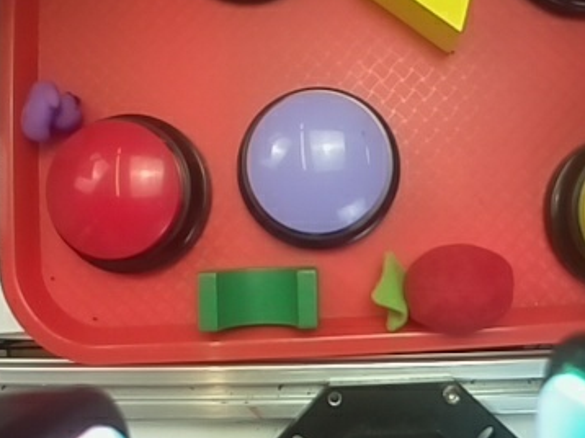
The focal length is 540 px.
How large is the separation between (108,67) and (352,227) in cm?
16.8

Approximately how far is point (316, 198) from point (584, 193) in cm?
13.5

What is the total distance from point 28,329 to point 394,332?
202 mm

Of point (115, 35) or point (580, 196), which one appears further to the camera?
point (115, 35)

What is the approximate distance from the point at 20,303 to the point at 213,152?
135 millimetres

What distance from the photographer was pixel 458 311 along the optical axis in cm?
26.0

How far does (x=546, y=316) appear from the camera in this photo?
0.278m

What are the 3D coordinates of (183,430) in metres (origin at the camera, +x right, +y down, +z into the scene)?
(-0.061, 0.117, 0.300)

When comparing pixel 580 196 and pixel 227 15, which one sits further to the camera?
pixel 227 15

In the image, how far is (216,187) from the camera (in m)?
0.306

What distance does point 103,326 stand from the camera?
31.0 centimetres

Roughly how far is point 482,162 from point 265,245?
0.129 m

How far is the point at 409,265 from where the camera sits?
0.958 feet

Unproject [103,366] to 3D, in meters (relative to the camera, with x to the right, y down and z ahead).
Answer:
(-0.105, 0.082, 0.304)

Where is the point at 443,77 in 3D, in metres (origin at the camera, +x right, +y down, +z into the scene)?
(0.084, -0.079, 0.296)

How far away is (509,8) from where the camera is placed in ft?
0.970

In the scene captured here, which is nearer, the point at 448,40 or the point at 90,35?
the point at 448,40

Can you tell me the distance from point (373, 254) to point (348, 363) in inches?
2.42

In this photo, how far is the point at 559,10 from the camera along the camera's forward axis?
0.952 feet

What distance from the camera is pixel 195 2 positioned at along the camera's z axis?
31.3 centimetres

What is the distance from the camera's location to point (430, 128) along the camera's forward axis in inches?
11.61
